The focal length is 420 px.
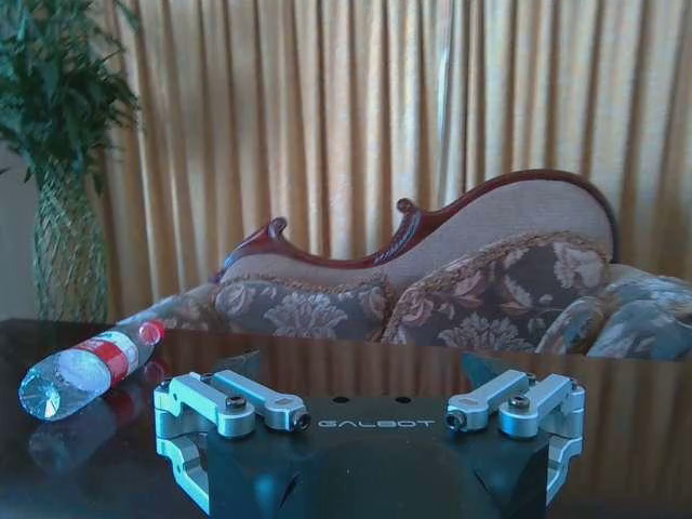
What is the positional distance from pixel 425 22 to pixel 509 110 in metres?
0.614

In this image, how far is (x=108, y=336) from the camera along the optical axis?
20.49 inches

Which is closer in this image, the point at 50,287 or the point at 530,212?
the point at 530,212

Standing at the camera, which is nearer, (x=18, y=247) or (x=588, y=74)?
(x=588, y=74)

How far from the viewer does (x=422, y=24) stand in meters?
2.105

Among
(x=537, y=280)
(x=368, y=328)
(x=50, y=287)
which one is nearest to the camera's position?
(x=537, y=280)

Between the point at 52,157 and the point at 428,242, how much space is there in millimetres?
1705

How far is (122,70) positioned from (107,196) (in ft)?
2.468

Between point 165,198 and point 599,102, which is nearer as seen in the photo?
point 599,102

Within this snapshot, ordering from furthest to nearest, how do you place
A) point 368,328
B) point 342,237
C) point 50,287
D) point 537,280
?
point 342,237 → point 50,287 → point 368,328 → point 537,280

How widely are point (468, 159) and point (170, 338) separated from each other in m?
1.903

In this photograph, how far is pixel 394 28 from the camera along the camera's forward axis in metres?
2.140

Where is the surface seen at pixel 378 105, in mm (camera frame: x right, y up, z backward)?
(195, 823, -2222)

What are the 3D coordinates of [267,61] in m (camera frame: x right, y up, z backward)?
(-0.409, 1.103, -2.313)

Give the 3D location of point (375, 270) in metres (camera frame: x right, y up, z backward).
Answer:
(0.142, -0.039, -1.783)

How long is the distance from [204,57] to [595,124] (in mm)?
2102

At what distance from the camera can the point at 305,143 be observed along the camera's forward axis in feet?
7.709

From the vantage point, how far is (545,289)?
4.605 ft

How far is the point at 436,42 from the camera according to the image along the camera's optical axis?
6.922 feet

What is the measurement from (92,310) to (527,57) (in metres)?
2.471

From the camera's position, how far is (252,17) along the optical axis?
2282 mm

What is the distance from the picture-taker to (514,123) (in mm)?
2150

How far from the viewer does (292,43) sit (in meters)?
2.266
